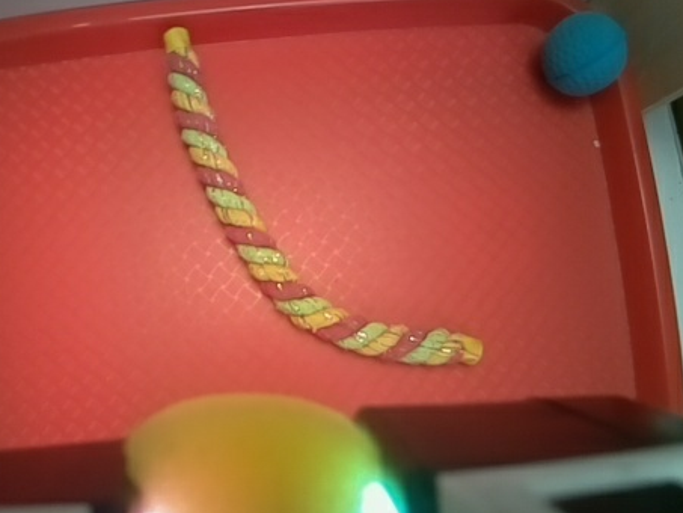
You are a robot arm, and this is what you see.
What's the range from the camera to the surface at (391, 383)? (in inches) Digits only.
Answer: 9.5
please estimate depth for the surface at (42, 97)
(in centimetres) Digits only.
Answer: 23.5
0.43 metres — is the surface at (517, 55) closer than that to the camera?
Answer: yes
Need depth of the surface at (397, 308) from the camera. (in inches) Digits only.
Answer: 9.8
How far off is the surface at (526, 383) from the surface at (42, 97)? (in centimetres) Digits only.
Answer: 28.2
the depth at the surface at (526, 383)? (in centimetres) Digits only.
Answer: 25.4
